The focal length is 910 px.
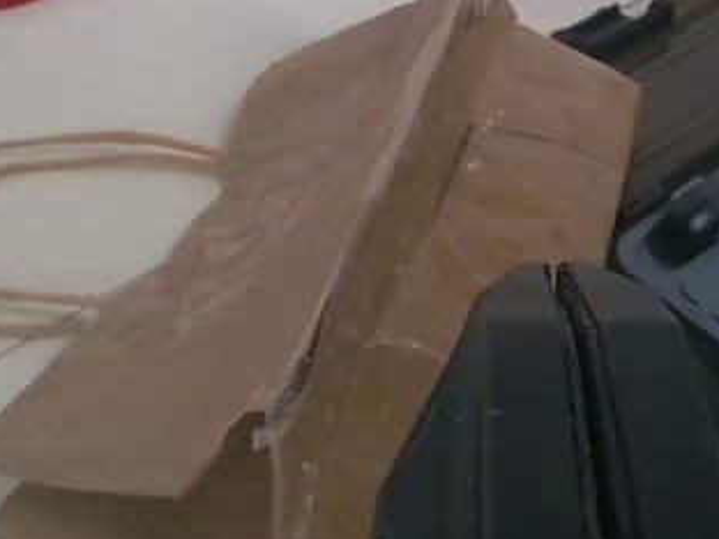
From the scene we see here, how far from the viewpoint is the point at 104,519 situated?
0.235 meters

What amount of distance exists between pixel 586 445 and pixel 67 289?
253 mm

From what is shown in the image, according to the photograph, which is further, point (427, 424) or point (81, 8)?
point (81, 8)

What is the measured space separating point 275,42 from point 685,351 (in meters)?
0.331

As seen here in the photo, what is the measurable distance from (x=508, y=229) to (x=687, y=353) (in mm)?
183

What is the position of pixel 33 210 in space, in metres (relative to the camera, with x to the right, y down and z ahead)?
(-0.109, -0.020, 0.323)

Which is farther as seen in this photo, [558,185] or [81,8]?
[81,8]

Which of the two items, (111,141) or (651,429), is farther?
(111,141)

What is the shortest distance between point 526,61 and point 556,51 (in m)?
0.016

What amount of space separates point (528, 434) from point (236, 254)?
8.22 inches

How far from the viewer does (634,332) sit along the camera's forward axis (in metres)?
0.072

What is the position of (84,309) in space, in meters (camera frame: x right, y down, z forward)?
(-0.082, 0.012, 0.288)

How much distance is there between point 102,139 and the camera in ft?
1.132

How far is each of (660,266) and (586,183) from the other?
34mm

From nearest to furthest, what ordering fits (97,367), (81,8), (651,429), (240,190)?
(651,429)
(97,367)
(240,190)
(81,8)

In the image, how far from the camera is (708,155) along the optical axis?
11.55 inches

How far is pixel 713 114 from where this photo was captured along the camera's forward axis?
31.4 cm

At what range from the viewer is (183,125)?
34.8 centimetres

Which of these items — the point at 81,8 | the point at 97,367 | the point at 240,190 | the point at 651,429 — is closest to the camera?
the point at 651,429

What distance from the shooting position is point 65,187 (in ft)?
1.079

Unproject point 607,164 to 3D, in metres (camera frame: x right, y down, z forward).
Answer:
(0.078, -0.033, 0.280)

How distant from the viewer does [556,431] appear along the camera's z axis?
0.214 ft

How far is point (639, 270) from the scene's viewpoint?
0.256m
